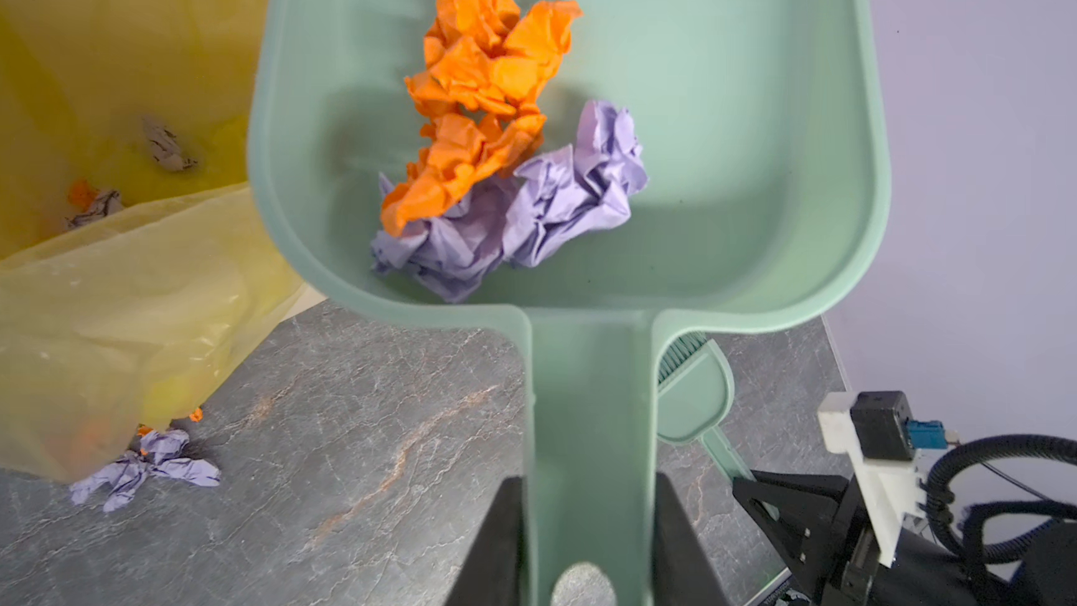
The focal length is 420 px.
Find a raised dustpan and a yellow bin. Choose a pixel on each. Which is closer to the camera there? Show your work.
Raised dustpan: pixel (746, 89), depth ≈ 12.8 cm
Yellow bin: pixel (99, 58), depth ≈ 27.7 cm
Depths: 12.8 < 27.7
Closer: raised dustpan
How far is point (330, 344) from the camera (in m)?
0.361
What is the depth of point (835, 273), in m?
0.095
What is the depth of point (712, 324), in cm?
8.4
